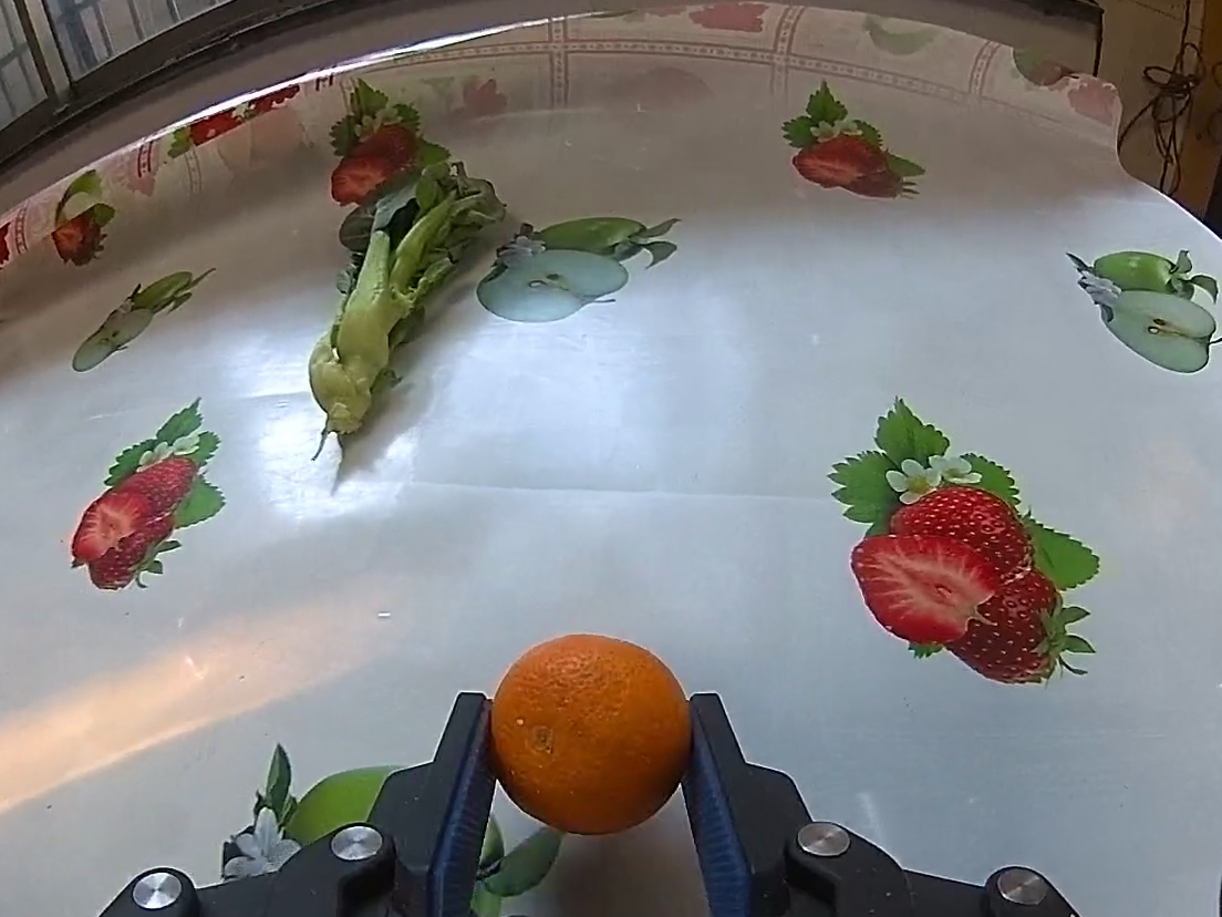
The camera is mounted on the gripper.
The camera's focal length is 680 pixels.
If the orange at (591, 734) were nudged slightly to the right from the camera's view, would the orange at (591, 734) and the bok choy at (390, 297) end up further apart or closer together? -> further apart
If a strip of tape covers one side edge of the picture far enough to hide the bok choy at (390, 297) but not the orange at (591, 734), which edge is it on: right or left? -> left
